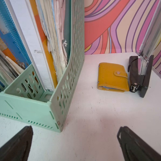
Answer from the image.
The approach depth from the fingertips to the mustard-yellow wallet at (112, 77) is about 0.181 m.
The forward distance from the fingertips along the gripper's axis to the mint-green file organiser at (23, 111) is 0.057 m.
